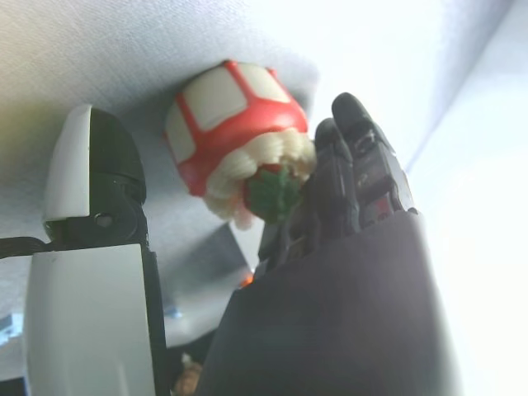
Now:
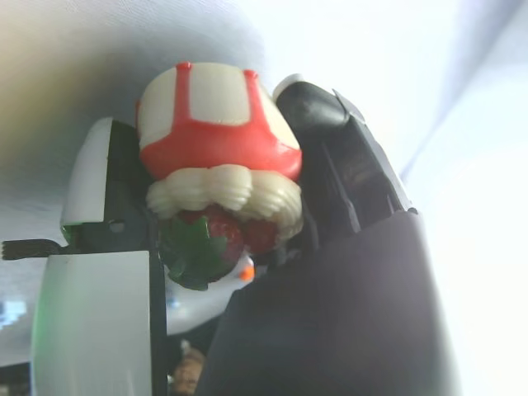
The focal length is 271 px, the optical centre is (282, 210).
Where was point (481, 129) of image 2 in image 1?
[474, 134]
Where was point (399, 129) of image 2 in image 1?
[394, 135]
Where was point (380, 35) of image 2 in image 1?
[371, 48]
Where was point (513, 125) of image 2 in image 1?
[505, 129]
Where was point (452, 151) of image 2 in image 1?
[448, 155]
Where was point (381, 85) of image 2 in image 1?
[374, 95]
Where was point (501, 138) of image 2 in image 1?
[494, 141]
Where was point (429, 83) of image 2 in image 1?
[421, 91]
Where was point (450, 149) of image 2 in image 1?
[445, 154]
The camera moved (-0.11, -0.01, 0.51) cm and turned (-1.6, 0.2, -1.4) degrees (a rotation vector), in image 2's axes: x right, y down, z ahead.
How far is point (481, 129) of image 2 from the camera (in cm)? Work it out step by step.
Same point in image 1: (474, 134)
Lens distortion: small
Without the rotation = (474, 134) rotated by (1.6, -0.2, 1.4) degrees = (476, 131)
Parallax in x = 476 - 481 = -5 px, too small to triangulate
Depth by eye ~ 26.7 cm
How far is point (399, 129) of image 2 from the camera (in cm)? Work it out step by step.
Same point in image 1: (394, 135)
Lens distortion: small
Without the rotation = (394, 135) rotated by (1.6, -0.2, 1.4) degrees = (396, 130)
Parallax in x = 396 - 399 = -3 px, too small to triangulate
Depth by eye ~ 27.0 cm
